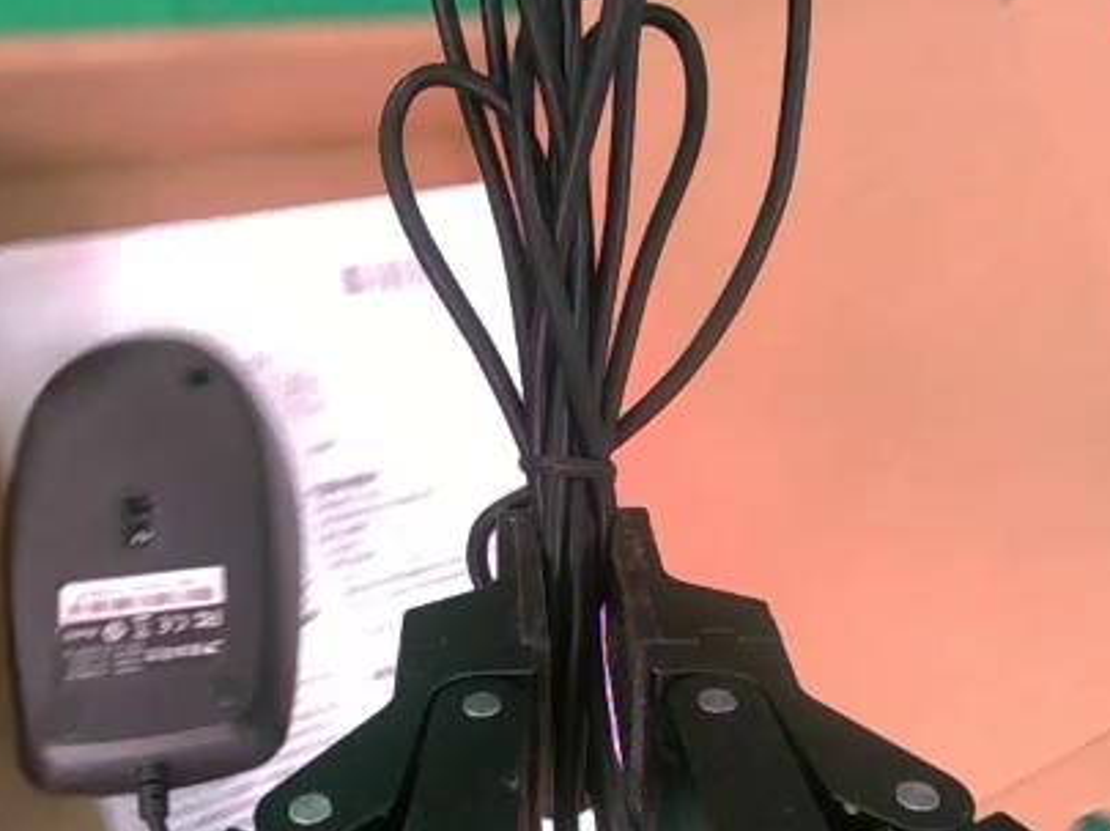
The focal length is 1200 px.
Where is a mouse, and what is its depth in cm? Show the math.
Pixel: (149, 558)
Opposite edges: (6, 600), (297, 600)
Apparent size = 297 - 6 = 291 px
True size ≈ 6.0 cm
Distance from the camera = focal length × true size / apparent size = 1200 × 6.0 / 291 = 24.7 cm
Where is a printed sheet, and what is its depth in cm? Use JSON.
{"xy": [401, 388], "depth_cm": 32.1}
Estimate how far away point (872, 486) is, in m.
0.32
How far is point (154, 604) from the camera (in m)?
0.25
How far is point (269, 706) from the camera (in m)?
0.26
